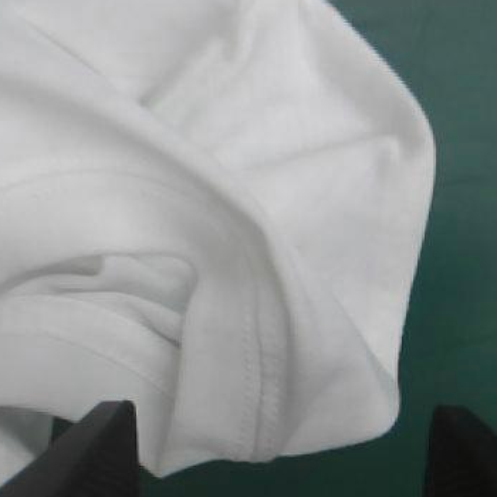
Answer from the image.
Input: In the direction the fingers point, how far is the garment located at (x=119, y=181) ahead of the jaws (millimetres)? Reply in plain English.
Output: The approach-axis offset between the TCP and the garment located at (x=119, y=181) is 57 mm.
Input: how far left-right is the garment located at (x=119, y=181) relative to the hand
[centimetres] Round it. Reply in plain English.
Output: I need to move sideways to line up with the garment located at (x=119, y=181), and the move is 4 cm left.
